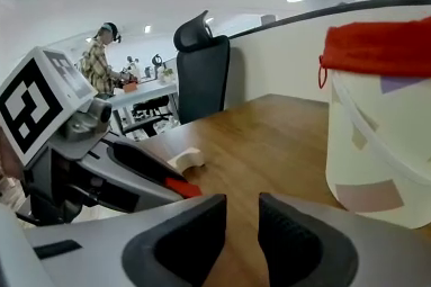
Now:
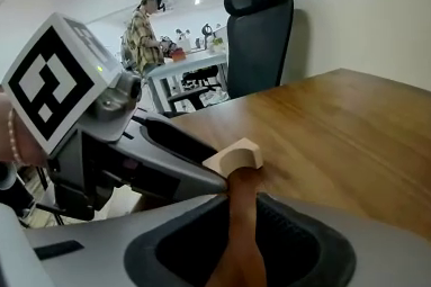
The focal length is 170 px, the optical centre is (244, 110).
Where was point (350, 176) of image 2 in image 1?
[258, 162]
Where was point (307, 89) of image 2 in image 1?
[245, 112]
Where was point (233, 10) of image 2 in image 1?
[181, 47]
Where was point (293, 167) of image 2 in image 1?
[224, 162]
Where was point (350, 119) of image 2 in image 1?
[266, 130]
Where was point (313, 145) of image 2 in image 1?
[238, 148]
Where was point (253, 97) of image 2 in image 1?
[201, 121]
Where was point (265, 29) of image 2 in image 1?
[208, 65]
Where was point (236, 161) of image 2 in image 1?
[187, 162]
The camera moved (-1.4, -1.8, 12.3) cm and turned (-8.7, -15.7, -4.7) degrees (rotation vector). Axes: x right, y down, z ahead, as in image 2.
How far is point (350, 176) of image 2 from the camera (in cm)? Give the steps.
Same point in image 1: (258, 162)
Lens distortion: too large to triangulate
Depth ≈ 15.4 cm
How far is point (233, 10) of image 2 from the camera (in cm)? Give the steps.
Same point in image 1: (181, 47)
Lens distortion: too large to triangulate
Depth ≈ 80.5 cm
